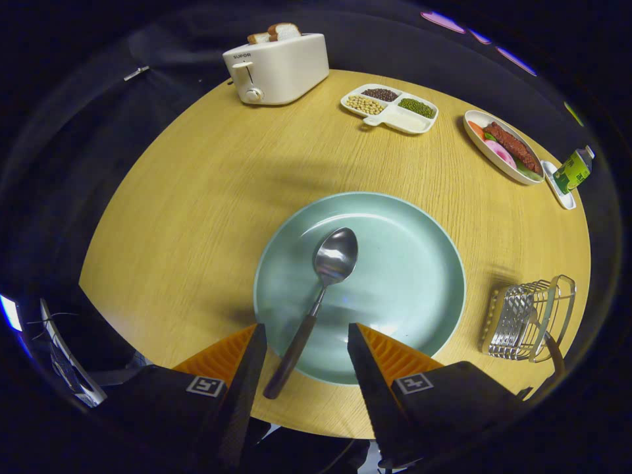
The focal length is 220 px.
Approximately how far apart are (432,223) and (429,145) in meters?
0.177

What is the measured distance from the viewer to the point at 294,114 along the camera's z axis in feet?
1.057

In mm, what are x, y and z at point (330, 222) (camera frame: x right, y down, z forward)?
(15, -18, 223)

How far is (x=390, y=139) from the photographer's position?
0.282 metres

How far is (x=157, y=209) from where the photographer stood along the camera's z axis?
0.262m

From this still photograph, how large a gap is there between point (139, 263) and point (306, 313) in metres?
0.250

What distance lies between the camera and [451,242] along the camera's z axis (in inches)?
7.37

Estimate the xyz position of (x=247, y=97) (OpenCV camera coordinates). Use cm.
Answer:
(-12.4, -30.3, 30.9)

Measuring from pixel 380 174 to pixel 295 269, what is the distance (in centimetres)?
17.0

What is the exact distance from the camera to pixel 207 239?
23.5cm

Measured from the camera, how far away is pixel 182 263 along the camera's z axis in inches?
8.91

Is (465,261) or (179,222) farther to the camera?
(179,222)

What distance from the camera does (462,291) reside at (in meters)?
0.169

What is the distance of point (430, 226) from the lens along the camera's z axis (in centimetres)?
20.4

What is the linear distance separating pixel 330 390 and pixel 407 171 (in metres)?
0.311

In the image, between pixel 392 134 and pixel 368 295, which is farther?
pixel 392 134

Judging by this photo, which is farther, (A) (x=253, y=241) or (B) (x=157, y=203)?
(B) (x=157, y=203)
